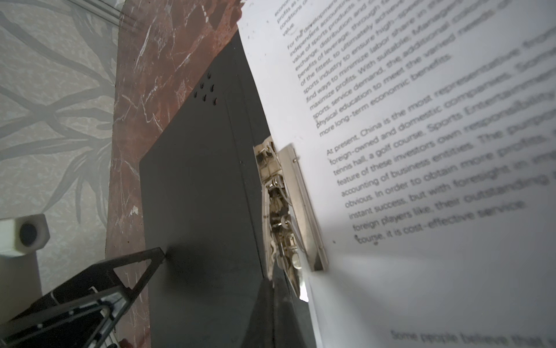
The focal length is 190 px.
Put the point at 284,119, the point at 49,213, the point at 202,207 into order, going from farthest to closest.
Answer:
the point at 49,213 → the point at 202,207 → the point at 284,119

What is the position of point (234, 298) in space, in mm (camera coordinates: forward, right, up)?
(153, -29, -90)

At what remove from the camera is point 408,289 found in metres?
0.080

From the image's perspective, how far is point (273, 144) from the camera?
13.3 cm

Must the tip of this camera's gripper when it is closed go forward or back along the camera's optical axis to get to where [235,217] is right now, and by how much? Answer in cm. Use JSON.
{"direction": "forward", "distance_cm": 6.4}

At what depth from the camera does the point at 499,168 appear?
0.067 metres

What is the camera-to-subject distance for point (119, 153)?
17.14 inches

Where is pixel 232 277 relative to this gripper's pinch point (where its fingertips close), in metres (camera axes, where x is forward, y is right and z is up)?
(0.061, -0.029, -0.025)

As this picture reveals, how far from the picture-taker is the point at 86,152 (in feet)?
1.716

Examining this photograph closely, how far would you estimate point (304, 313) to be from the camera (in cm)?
11.1

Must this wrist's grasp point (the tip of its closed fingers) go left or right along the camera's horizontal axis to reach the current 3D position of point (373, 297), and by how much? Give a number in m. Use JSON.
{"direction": "right", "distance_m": 0.047}

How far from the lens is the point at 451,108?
0.248 feet

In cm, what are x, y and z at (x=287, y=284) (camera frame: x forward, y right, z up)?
(11.9, 1.0, -6.2)

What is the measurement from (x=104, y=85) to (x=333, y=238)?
2.391ft

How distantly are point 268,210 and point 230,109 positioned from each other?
91 mm

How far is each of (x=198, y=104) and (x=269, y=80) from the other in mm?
99

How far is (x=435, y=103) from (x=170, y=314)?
0.293m

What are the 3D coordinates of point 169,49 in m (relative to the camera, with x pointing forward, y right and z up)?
(0.276, -0.143, 0.167)

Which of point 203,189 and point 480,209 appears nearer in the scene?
point 480,209

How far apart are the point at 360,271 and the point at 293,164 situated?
0.063m

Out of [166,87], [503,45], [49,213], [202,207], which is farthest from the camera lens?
[49,213]

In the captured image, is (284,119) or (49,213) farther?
(49,213)

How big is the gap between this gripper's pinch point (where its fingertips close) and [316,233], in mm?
36

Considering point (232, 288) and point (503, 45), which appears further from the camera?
point (232, 288)

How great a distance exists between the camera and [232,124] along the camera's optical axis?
0.543ft

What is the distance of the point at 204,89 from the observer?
0.650 ft

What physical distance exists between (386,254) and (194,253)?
0.175m
